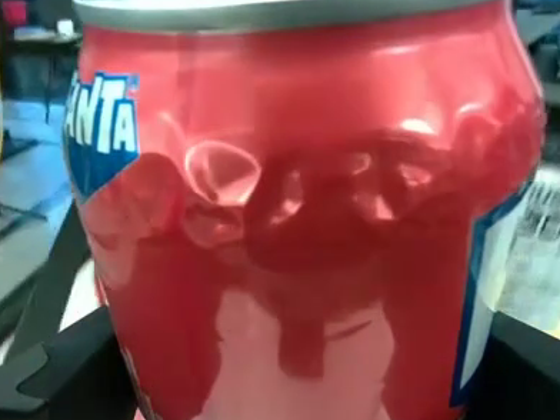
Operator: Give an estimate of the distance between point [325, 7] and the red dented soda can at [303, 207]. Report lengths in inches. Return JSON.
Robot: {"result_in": 0.8}
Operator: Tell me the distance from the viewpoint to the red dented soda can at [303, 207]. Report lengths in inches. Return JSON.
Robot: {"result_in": 2.0}
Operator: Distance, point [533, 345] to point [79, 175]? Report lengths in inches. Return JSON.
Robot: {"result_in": 2.9}
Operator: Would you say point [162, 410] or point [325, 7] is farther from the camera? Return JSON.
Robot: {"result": "point [162, 410]"}
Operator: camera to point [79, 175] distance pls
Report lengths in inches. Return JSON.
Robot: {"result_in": 2.3}
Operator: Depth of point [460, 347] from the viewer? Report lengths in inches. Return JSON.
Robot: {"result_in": 2.6}
